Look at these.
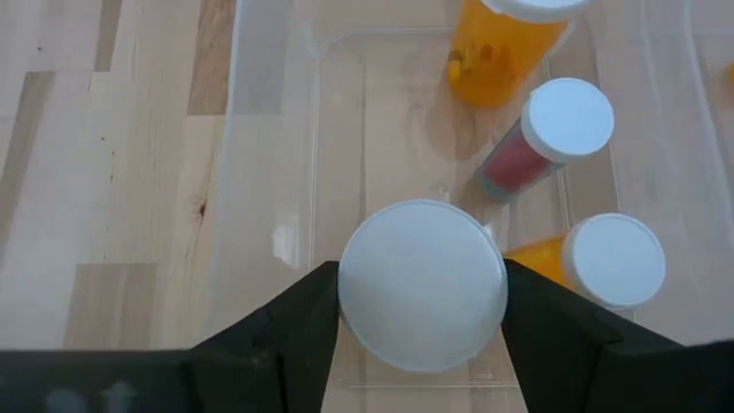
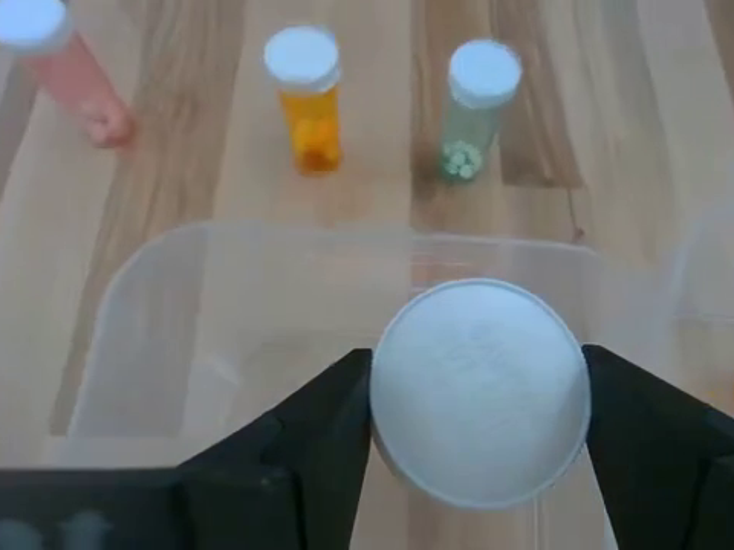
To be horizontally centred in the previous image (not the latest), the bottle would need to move left.
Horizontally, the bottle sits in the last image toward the left.
